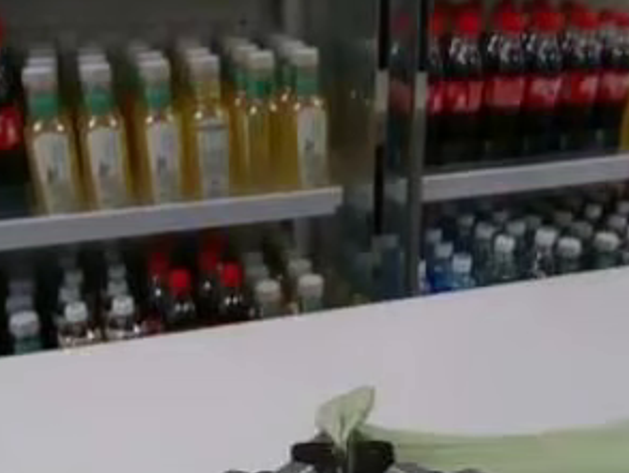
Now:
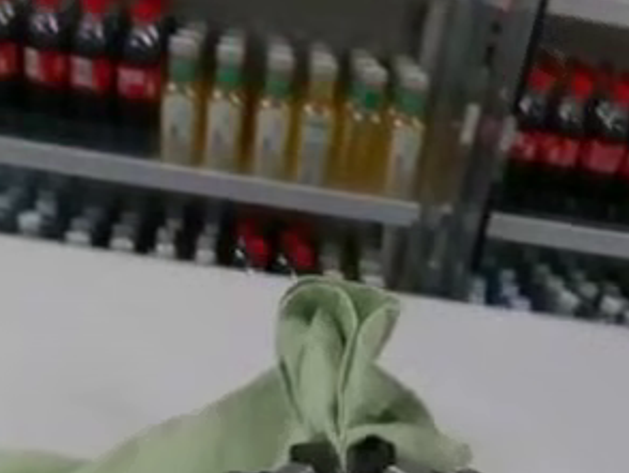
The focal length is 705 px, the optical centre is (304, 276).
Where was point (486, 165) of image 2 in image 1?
[401, 129]
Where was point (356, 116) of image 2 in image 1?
[250, 110]
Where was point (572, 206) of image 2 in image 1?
[487, 150]
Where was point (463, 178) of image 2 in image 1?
[380, 149]
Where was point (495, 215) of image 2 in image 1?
[423, 179]
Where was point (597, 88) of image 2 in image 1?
[481, 24]
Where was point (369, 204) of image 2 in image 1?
[287, 201]
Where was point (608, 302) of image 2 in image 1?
[541, 235]
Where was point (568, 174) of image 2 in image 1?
[476, 118]
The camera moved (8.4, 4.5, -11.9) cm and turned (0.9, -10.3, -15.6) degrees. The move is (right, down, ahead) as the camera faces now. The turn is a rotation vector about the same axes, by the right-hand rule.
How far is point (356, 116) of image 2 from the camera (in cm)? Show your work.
Match in image 1: (250, 110)
Lens distortion: small
With the camera's turn undone = (250, 110) rotated by (-0.9, 10.3, 15.6) degrees = (421, 129)
Parallax in x = 421 - 356 = 65 px
Pixels from centre = 421 - 304 = 117 px
Depth = (focal length * move right - pixels from centre * move ahead) / parallax = (705 * 8.4 - 117 * (-11.9)) / 65 = (5922 - (-1392.3)) / 65 = 7314.3 / 65 = 112.5 cm
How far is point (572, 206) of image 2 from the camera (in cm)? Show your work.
Match in image 1: (487, 150)
Lens distortion: small
With the camera's turn undone = (487, 150) rotated by (-0.9, 10.3, 15.6) degrees = (657, 228)
Parallax in x = 657 - 572 = 85 px
Pixels from centre = 657 - 304 = 353 px
Depth = (focal length * move right - pixels from centre * move ahead) / parallax = (705 * 8.4 - 353 * (-11.9)) / 85 = (5922 - (-4200.7)) / 85 = 10122.7 / 85 = 119.1 cm
